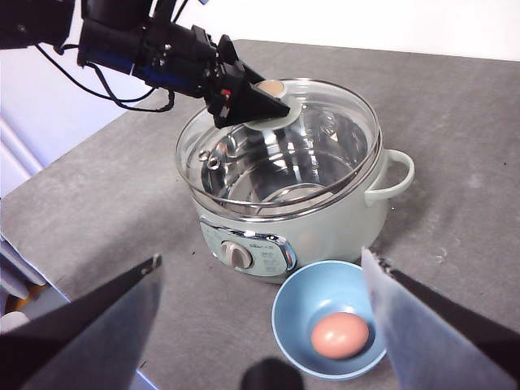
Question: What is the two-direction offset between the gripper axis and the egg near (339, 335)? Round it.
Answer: right: 0.07 metres / down: 0.19 metres

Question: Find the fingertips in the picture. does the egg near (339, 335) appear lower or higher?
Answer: lower

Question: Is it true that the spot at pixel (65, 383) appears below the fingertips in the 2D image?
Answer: yes

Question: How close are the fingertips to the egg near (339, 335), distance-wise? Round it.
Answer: 0.26 metres

